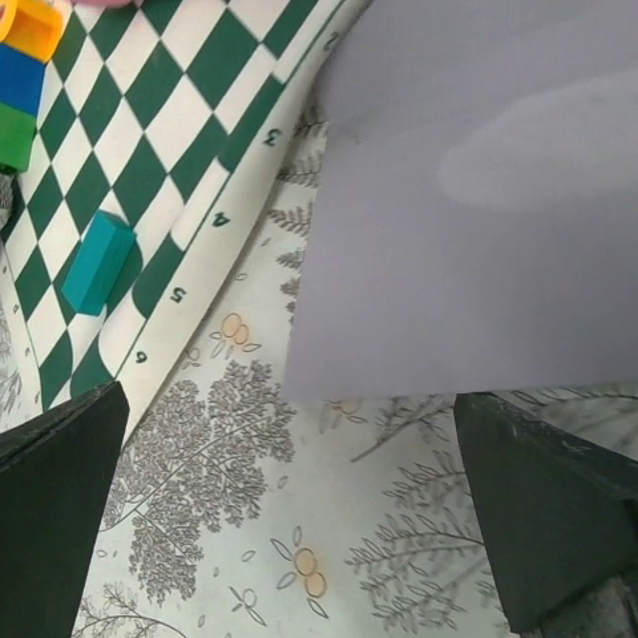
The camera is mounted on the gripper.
Query: Fingertips: closer than 38 centimeters to the teal block near (109, 238)?
Result: yes
